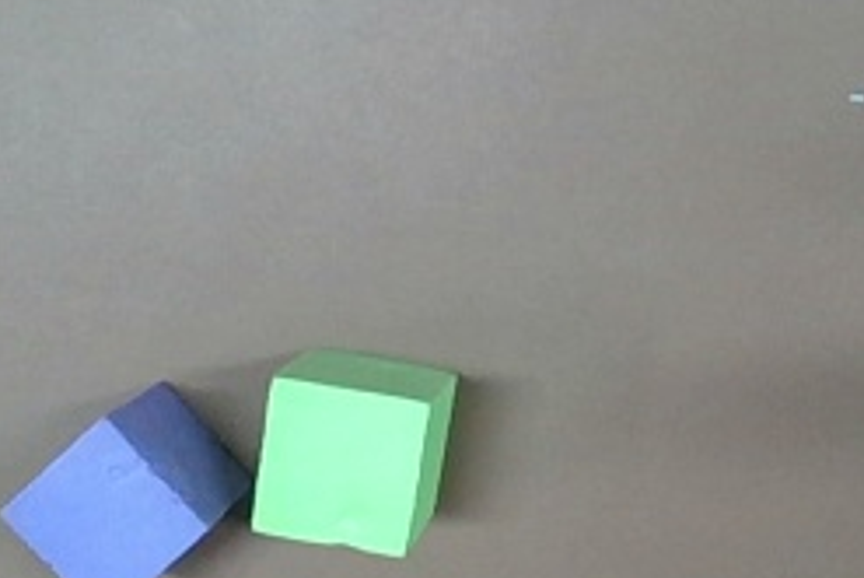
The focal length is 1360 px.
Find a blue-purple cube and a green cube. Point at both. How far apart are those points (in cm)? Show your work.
Blue-purple cube: at (134, 495), depth ≈ 51.0 cm
Green cube: at (358, 425), depth ≈ 49.7 cm
Offset in the image plane ≈ 9.1 cm
Depth offset = 51.0 - 49.7 = 1.3 cm
Total distance = sqrt(offset in the image plane^2 + depth offset^2) = sqrt(9.1^2 + 1.3^2) = 9.2 cm
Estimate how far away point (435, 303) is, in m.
0.548
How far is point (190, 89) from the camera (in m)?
0.543
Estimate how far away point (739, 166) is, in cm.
52.8
